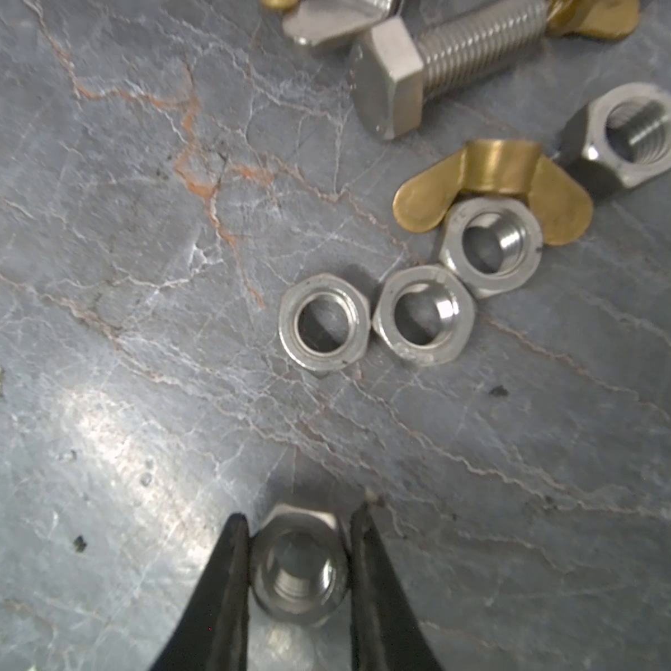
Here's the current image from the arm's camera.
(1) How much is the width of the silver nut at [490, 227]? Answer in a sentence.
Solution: A grasp on the silver nut at [490, 227] requires a jaw opening of about 0.025 m.
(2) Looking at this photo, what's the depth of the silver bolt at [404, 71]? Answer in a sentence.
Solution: The silver bolt at [404, 71] appears at a camera distance of 0.090 m.
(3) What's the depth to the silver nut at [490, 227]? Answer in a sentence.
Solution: The range from the camera to the silver nut at [490, 227] is 0.106 m.
